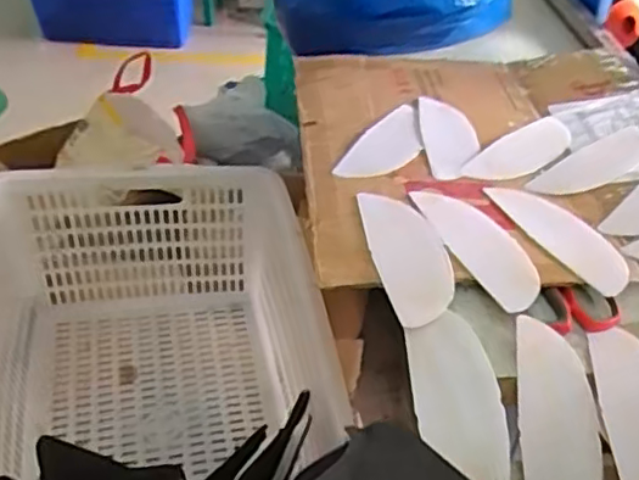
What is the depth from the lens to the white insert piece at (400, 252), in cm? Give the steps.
Opposite edges: (364, 192), (423, 327)
Real size across the view ≈ 14.2 cm
Apparent size = √((423 - 364)² + (327 - 192)²) = 147 px
Focal length ≈ 720 px
Distance from the camera = focal length · real size / apparent size = 720 · 14.2 / 147 = 69.6 cm
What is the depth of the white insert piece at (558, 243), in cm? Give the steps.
Opposite edges: (491, 187), (620, 294)
Real size across the view ≈ 17.7 cm
Apparent size = √((620 - 491)² + (294 - 187)²) = 168 px
Distance from the camera = focal length · real size / apparent size = 720 · 17.7 / 168 = 75.9 cm
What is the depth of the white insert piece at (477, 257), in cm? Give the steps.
Opposite edges: (416, 191), (525, 312)
Real size across the view ≈ 16.6 cm
Apparent size = √((525 - 416)² + (312 - 191)²) = 163 px
Distance from the camera = focal length · real size / apparent size = 720 · 16.6 / 163 = 73.3 cm
